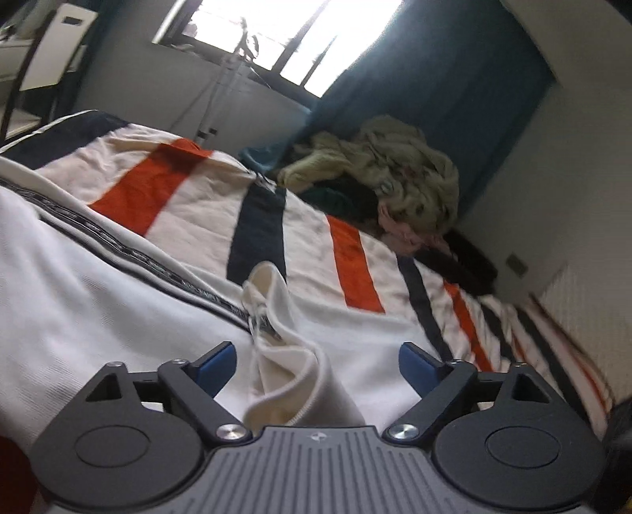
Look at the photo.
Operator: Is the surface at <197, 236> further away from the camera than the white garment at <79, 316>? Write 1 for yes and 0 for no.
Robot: 1
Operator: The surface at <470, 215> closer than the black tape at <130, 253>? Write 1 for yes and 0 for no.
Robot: 0
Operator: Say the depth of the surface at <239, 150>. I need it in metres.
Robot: ~1.51 metres.
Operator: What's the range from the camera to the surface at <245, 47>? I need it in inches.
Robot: ~38 inches.
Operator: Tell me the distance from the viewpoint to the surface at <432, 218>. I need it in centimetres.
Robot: ~146 centimetres.
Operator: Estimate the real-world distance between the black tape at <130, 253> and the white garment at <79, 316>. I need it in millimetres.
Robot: ~92 millimetres.
